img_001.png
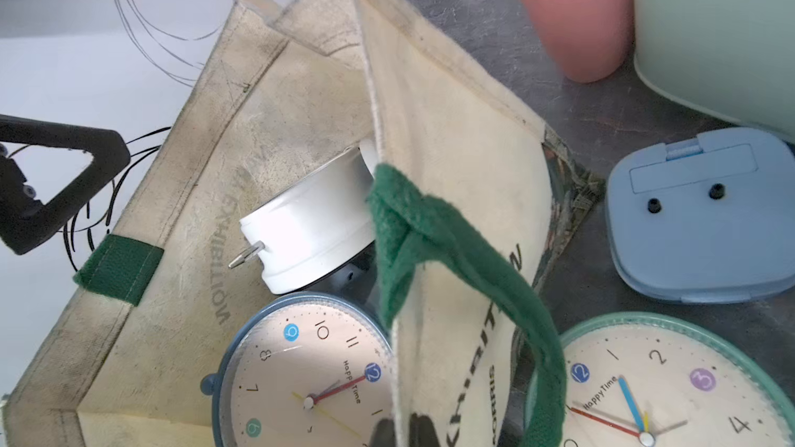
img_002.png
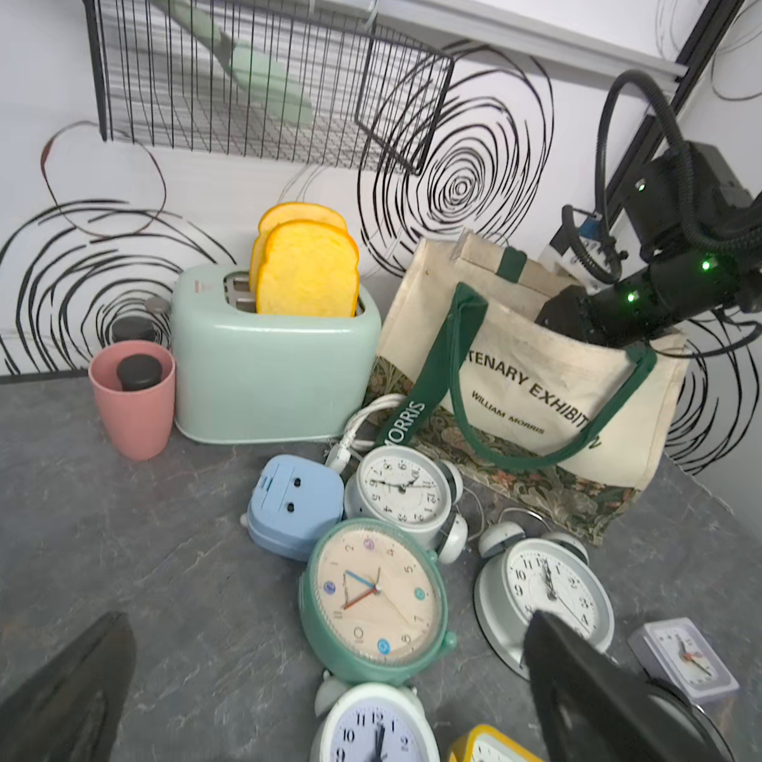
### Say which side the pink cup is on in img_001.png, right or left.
right

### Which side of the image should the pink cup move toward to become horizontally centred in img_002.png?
right

